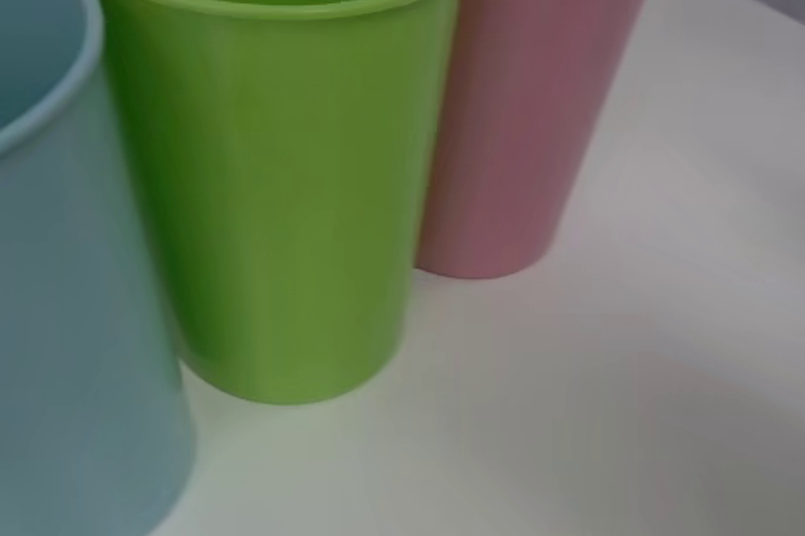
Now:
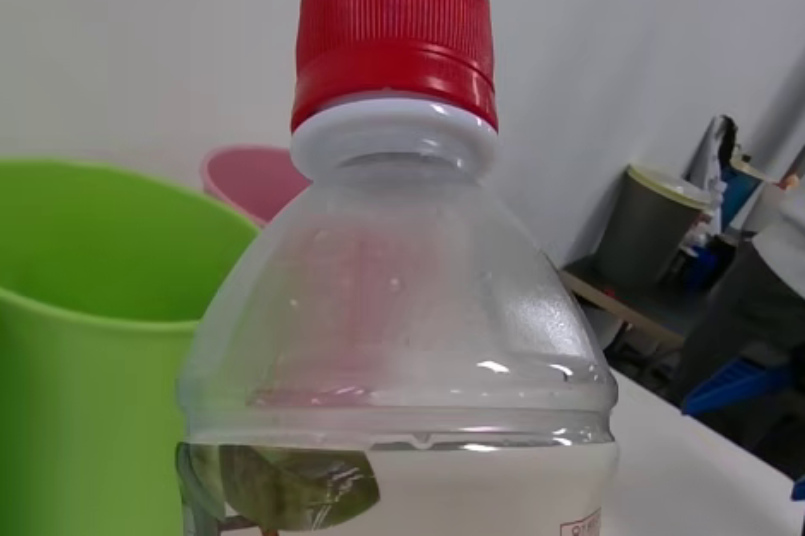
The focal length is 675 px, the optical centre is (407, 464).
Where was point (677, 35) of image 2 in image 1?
out of view
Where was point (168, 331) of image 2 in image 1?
[322, 16]
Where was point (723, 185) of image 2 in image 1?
out of view
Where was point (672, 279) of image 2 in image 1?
out of view
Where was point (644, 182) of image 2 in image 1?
out of view
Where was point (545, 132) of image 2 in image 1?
out of view
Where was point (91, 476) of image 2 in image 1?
[263, 229]
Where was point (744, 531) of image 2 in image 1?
out of view
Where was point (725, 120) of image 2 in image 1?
out of view
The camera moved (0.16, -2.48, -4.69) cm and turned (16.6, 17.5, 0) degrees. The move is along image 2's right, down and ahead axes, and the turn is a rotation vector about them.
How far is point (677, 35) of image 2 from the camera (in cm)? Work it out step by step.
Same point in image 1: out of view, so can't triangulate
Depth by eye: about 128.3 cm
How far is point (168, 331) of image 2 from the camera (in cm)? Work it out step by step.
Same point in image 1: (322, 16)
Lens distortion: small
Corrected for the turn = (322, 16) rotated by (-16.6, -17.5, 0) degrees = (124, 235)
Disparity in y = 235 - 331 = -96 px
Pixels from centre = 235 - 464 = -229 px
Depth = (focal length * move down - pixels from centre * move ahead) / disparity = (675 * (-2.48) - (-229) * (-4.69)) / (-96) = (-1674 - 1074.01) / (-96) = -2748.01 / (-96) = 28.6 cm
